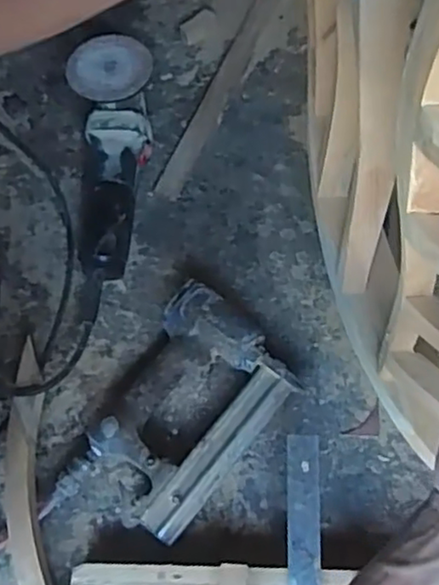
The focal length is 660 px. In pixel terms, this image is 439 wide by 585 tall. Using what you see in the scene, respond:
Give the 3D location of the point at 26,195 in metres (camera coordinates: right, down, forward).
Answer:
(-0.235, -0.120, 0.837)

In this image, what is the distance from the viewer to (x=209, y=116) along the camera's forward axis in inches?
34.57

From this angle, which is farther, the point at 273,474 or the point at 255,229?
the point at 255,229

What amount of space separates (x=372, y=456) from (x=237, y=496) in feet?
0.461

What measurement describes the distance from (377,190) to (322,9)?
169 millimetres

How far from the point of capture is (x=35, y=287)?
0.772 metres

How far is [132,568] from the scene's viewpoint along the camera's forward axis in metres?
0.581

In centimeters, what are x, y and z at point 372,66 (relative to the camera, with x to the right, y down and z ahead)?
(8.9, -13.0, 37.5)

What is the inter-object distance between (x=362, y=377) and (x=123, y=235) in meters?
0.305

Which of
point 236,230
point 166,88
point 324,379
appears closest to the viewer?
point 324,379

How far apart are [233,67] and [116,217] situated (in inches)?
12.41

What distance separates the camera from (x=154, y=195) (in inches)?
32.30

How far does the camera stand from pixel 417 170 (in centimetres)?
32.8

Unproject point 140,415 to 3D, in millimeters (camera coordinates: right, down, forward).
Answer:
(-76, 121, 655)

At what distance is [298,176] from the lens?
826 mm

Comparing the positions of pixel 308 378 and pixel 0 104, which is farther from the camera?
pixel 0 104

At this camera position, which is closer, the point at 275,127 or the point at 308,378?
the point at 308,378

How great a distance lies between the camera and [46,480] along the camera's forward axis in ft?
2.169

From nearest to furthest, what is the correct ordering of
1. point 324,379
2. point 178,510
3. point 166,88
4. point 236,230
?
point 178,510, point 324,379, point 236,230, point 166,88

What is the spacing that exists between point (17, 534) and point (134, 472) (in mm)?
117

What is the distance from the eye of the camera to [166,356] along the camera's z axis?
683 mm

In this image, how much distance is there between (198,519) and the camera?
631 mm

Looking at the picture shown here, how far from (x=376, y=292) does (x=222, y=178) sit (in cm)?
34.7
